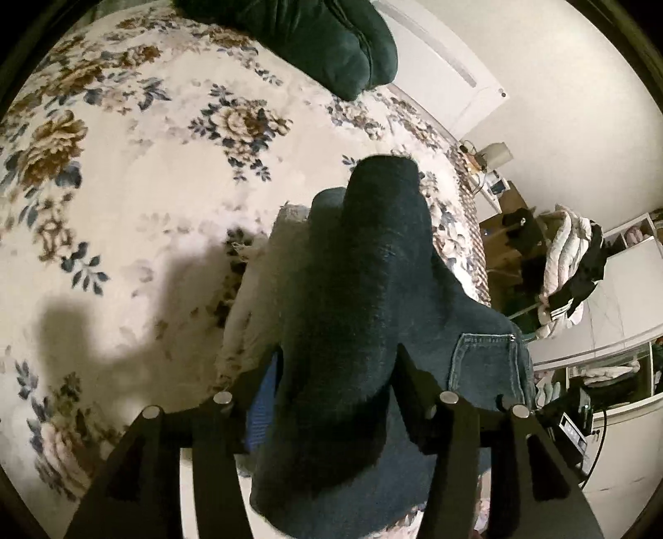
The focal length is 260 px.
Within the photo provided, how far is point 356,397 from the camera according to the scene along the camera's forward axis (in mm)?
101

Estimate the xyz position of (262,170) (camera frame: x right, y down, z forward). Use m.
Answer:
(-0.114, -0.182, 0.378)

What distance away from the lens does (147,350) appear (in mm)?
220

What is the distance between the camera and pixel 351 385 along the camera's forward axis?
0.102 metres

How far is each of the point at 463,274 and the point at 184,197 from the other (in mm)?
661

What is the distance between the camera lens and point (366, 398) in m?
0.101

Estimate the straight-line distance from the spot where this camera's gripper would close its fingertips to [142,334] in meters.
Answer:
0.231

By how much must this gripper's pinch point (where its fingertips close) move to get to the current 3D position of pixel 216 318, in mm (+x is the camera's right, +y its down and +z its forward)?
(-136, 8, 147)

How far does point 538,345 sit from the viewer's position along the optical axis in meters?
1.879

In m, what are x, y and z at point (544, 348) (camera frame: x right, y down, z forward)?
(2.090, 0.656, 1.804)

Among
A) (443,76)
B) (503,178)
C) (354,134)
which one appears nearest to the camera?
(354,134)

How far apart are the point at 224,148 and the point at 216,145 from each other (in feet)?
0.049

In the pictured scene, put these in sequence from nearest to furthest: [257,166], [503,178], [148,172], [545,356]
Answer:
1. [148,172]
2. [257,166]
3. [503,178]
4. [545,356]

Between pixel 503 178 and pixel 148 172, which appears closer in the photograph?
pixel 148 172

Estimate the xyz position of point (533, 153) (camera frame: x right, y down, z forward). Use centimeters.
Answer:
(137.9, -88.4, 117.7)

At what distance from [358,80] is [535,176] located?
1.612 m

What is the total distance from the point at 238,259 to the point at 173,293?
9.7 cm

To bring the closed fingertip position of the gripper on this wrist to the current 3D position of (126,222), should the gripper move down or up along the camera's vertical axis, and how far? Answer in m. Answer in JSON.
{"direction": "up", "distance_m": 0.110}

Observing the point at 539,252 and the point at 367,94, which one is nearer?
the point at 367,94

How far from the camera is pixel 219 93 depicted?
36.7cm

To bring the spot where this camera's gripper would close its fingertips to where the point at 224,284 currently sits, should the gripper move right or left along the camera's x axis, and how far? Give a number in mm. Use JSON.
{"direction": "left", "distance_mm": 132}

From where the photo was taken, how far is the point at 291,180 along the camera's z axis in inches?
15.96

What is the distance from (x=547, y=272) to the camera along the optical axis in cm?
123.3

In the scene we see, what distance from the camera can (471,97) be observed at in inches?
38.07

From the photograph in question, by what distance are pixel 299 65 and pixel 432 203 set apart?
0.568 metres

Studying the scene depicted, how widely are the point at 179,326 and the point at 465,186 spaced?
1099mm
